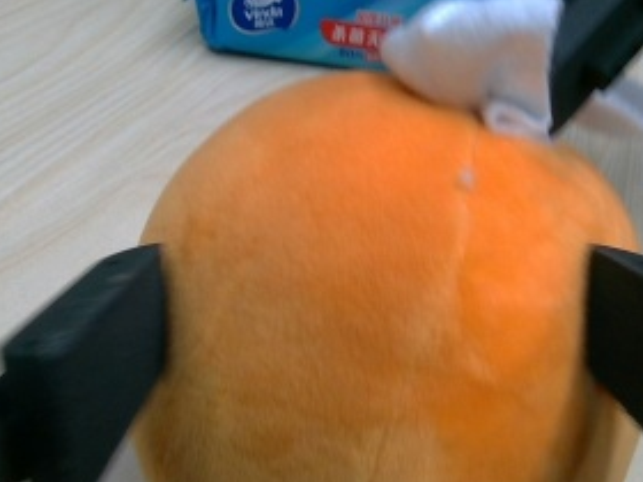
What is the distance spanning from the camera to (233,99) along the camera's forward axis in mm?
259

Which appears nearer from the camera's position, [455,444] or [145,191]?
[455,444]

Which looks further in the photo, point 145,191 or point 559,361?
point 145,191

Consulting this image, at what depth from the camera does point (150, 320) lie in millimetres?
81

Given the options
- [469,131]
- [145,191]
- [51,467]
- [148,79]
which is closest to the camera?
[51,467]

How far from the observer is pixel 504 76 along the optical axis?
3.86 inches

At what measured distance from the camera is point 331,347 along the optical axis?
2.93 inches

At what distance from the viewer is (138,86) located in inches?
10.12

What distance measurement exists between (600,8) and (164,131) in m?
0.188

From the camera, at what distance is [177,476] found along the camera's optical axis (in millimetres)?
83

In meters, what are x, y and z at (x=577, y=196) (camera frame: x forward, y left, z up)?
(0.096, -0.050, 0.009)

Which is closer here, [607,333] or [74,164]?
[607,333]

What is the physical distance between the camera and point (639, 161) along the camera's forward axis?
0.272 meters

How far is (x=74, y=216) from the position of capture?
195 mm

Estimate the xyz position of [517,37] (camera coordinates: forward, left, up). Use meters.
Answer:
(0.091, -0.036, 0.037)

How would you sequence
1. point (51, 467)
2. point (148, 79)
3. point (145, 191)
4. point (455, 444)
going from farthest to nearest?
point (148, 79), point (145, 191), point (455, 444), point (51, 467)

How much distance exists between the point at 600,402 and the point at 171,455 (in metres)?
0.074

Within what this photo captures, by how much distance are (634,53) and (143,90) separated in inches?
8.70

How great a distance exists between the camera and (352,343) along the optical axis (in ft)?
0.246

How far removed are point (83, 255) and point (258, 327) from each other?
131mm

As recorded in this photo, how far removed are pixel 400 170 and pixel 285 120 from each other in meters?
0.023

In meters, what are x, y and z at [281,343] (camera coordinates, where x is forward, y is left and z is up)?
(0.077, 0.006, -0.016)

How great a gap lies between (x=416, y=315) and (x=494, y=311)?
1.4 centimetres
